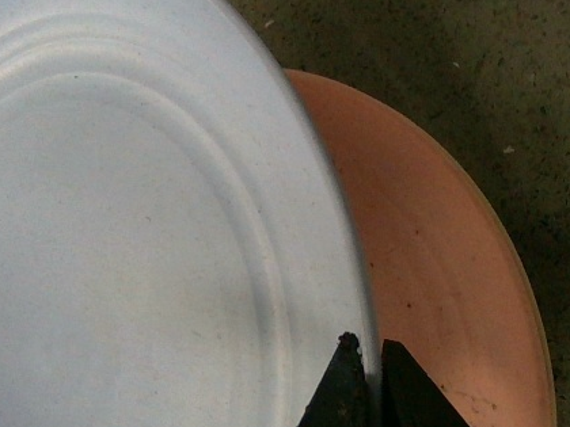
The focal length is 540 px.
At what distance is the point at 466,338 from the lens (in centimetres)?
14.5

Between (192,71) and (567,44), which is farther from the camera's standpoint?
(567,44)

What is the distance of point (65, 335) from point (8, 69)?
8.1cm

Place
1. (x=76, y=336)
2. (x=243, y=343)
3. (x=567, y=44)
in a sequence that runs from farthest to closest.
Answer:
(x=567, y=44), (x=76, y=336), (x=243, y=343)

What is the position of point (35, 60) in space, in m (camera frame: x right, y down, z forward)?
(-0.071, -0.044, 0.160)

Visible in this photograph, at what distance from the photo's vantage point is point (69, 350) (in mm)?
146

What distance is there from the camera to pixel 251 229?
125 millimetres

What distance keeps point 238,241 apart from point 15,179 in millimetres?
78

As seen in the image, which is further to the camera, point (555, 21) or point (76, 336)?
point (555, 21)

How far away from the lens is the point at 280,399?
0.391ft

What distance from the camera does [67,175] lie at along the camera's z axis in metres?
0.152

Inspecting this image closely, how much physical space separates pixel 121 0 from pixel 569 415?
164 mm

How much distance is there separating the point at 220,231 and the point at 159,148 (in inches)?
1.11

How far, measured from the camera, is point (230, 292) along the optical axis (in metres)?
0.127

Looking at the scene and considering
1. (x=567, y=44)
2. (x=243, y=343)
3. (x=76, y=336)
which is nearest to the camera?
(x=243, y=343)

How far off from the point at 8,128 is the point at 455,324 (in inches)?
5.62

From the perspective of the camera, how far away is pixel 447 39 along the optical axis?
7.53 inches

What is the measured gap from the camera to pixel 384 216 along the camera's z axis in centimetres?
16.1

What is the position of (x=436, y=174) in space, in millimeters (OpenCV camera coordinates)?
(42, -11, 147)

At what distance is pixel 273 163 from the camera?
0.384 feet

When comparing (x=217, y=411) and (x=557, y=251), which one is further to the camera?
(x=557, y=251)

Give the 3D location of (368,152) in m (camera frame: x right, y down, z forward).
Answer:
(0.025, -0.018, 0.160)

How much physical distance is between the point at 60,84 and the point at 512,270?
0.438 feet
